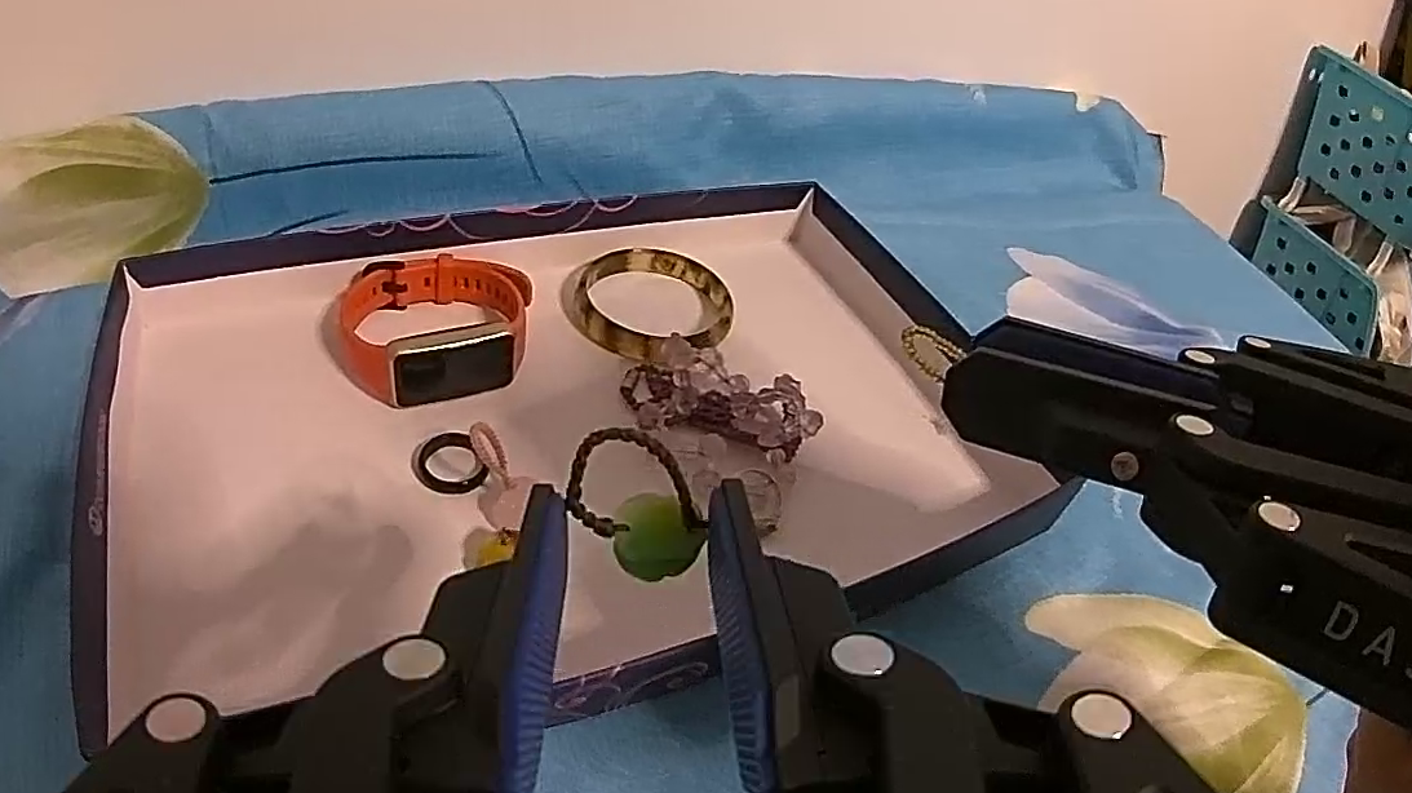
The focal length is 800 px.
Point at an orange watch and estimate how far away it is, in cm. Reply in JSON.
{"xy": [464, 360], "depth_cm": 25.1}
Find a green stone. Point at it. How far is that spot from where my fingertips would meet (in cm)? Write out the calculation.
Where the fingertips would meet: pixel (630, 512), depth ≈ 13.1 cm
Green stone: pixel (658, 546), depth ≈ 12.5 cm
Ahead = object depth - fingertip depth = 12.5 - 13.1 = -0.6 cm
Right of the fingertips ≈ 0.5 cm
Down from the fingertips ≈ 0.5 cm
Distance = √(ahead² + right² + down²) = √((-0.6)² + 0.5² + 0.5²) = 0.9 cm
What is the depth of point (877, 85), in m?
0.451
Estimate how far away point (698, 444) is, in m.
0.257
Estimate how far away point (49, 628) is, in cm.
16.3
